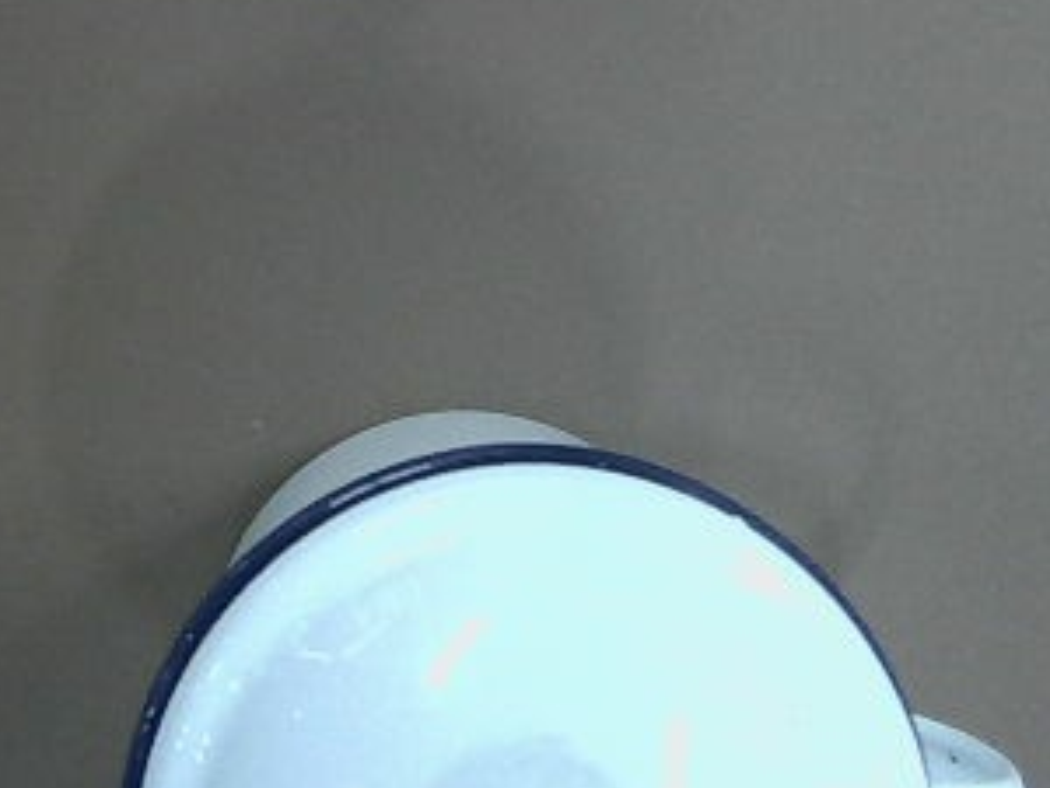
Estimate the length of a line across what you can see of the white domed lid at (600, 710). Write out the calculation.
Actual size ≈ 10.2 cm
Edges: (145, 710), (908, 710)
Apparent size = 908 − 145 = 763 px
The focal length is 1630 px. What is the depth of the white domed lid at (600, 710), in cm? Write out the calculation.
Depth = focal length × actual size / apparent size = 1630 × 10.2 / 763 = 21.8 cm
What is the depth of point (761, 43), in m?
0.321
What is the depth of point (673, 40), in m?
0.321
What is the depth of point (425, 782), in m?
0.213
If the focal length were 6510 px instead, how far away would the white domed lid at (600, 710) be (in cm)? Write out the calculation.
Depth = focal length × actual size / apparent size = 6510 × 10.2 / 763 = 87.0 cm
